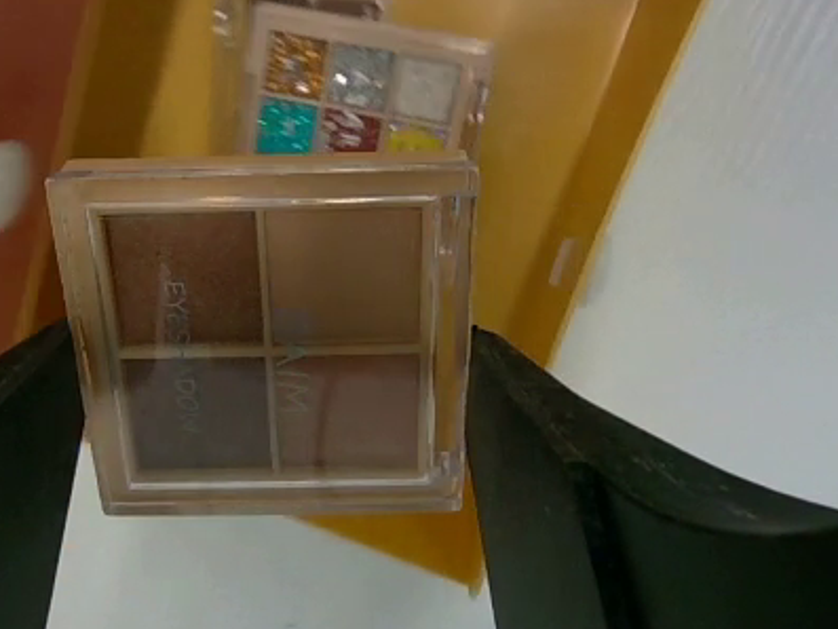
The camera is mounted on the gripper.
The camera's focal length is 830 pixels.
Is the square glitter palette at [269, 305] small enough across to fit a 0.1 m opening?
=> yes
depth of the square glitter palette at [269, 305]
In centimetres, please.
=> 13.3 cm
